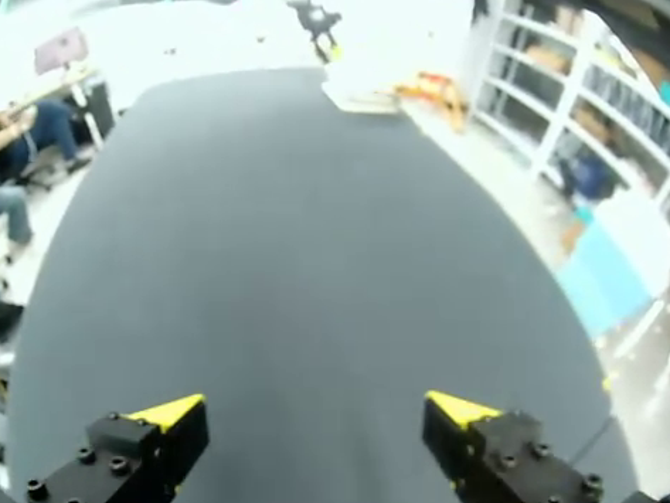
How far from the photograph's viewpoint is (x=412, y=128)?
24.27 inches

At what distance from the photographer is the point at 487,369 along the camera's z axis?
250 mm

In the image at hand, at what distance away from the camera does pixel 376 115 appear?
63.6cm

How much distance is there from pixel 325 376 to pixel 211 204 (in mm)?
253

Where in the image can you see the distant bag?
[359,92]

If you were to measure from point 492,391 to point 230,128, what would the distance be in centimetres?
57.6

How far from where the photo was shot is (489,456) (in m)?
0.059

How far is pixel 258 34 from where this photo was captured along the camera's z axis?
2.022 meters

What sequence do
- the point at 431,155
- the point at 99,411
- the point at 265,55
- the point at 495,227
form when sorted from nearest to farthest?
the point at 99,411
the point at 495,227
the point at 431,155
the point at 265,55

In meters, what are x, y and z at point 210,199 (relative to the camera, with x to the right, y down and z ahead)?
(-0.159, -0.071, 0.363)

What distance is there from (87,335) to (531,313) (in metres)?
0.492

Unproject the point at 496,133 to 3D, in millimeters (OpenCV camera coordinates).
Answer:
(1948, -1464, 3079)

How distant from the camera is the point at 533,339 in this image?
0.281m

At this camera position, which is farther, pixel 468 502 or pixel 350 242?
pixel 350 242

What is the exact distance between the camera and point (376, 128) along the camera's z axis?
1.902 feet

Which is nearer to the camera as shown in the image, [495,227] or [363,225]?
[363,225]

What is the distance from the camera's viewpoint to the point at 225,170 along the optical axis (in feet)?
1.349

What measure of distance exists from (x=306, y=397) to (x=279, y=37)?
2.805 metres
